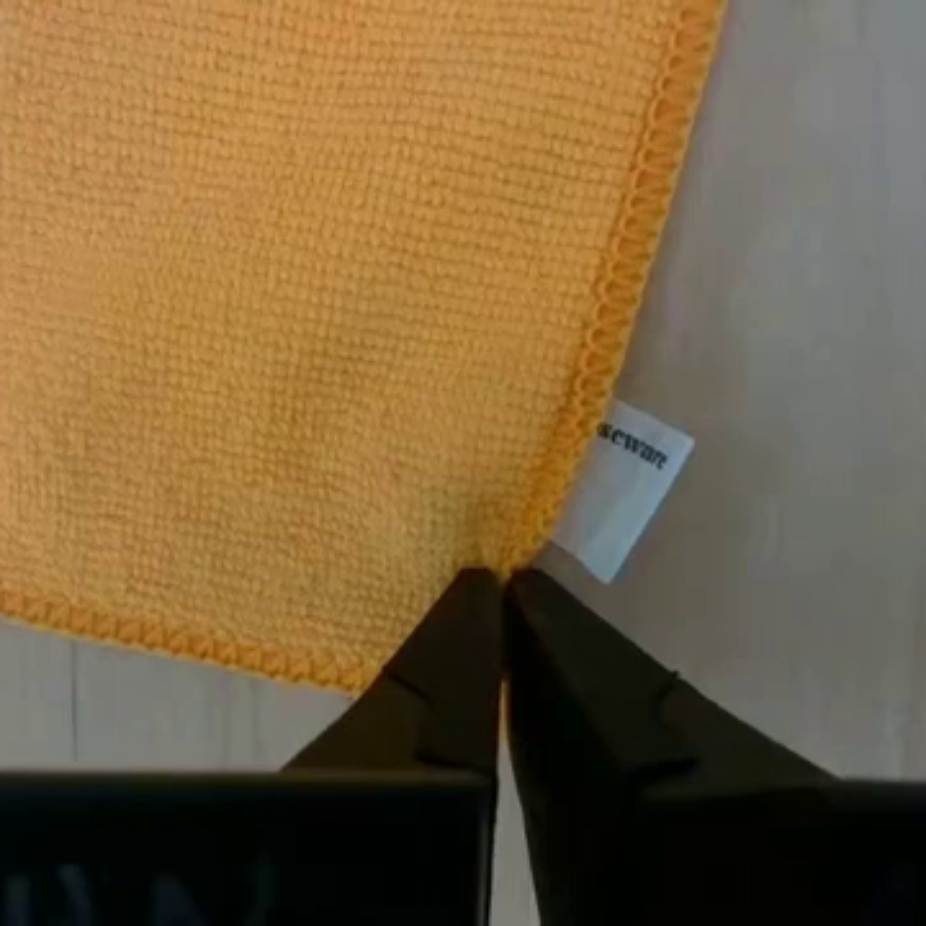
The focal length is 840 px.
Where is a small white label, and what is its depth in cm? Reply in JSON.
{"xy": [623, 495], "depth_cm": 10.5}
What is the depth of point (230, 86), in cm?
10.6
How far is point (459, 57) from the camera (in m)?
0.10
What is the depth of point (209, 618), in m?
0.11
